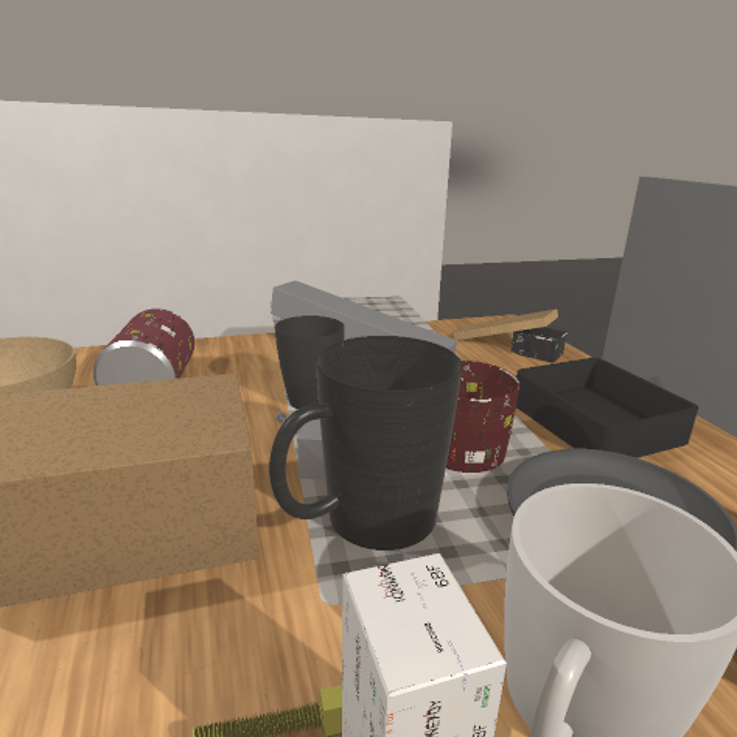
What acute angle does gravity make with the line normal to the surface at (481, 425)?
88°
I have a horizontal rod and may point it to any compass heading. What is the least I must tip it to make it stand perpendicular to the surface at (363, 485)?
4°
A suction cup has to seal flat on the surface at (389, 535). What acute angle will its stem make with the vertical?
85°
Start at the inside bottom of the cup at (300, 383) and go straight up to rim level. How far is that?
77 millimetres
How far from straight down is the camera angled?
67°
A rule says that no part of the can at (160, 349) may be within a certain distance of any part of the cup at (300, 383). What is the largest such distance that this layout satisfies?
98 millimetres
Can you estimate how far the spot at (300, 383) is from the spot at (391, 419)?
228 millimetres
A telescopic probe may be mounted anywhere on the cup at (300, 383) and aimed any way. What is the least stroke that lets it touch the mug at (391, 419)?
118 millimetres
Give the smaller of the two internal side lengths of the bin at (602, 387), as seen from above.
106 millimetres
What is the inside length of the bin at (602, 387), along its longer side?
126 millimetres
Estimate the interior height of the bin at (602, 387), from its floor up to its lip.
33 millimetres
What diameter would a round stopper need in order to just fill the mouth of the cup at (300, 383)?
64 millimetres
